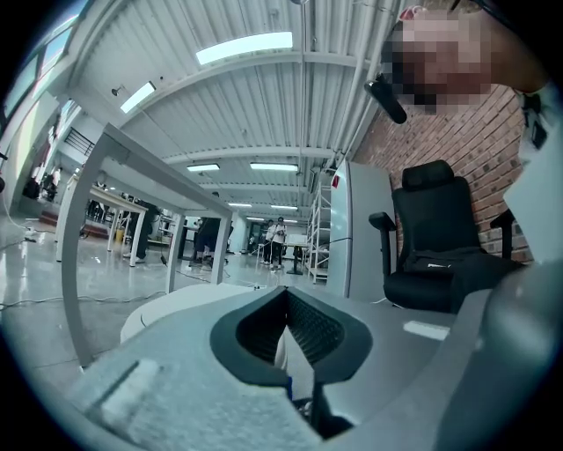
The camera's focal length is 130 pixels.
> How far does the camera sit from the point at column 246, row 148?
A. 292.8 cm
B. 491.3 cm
A
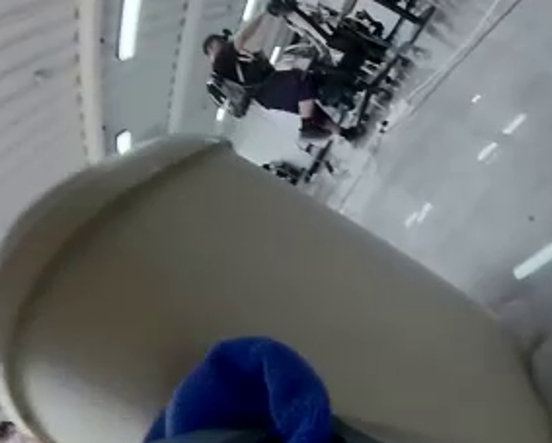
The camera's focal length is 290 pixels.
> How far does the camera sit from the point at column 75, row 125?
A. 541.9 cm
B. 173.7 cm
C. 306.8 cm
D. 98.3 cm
C
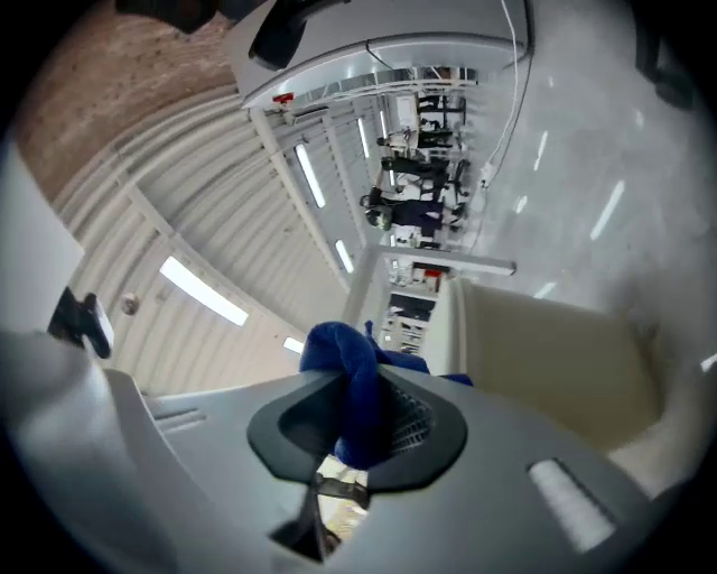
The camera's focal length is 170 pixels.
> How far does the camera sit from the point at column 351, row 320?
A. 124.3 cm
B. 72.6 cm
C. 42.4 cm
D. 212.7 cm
B
